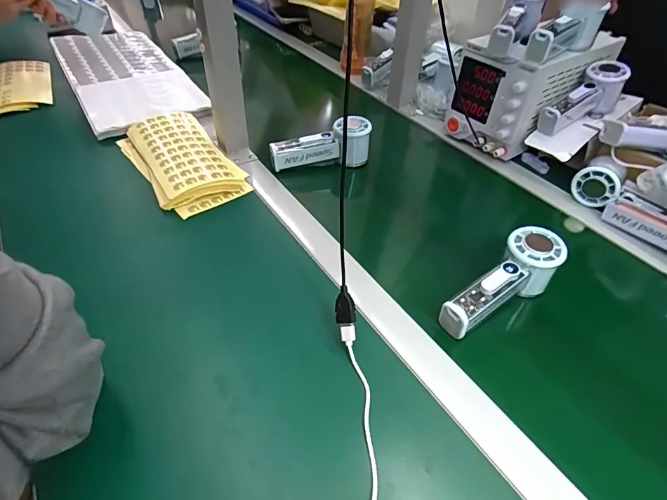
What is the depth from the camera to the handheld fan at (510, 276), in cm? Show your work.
Edges: (556, 233), (455, 339)
Real size across the line of sight ~ 15.5 cm
Size in the image = sqrt((556 - 455)**2 + (339 - 233)**2) = 146 px
Focal length ~ 410 px
Distance from the camera = focal length * real size / size in the image = 410 * 15.5 / 146 = 43.5 cm
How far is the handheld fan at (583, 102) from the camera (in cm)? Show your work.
Edges: (546, 135), (624, 63)
Real size across the line of sight ~ 15.9 cm
Size in the image = sqrt((624 - 546)**2 + (135 - 63)**2) = 106 px
Distance from the camera = focal length * real size / size in the image = 410 * 15.9 / 106 = 61.5 cm
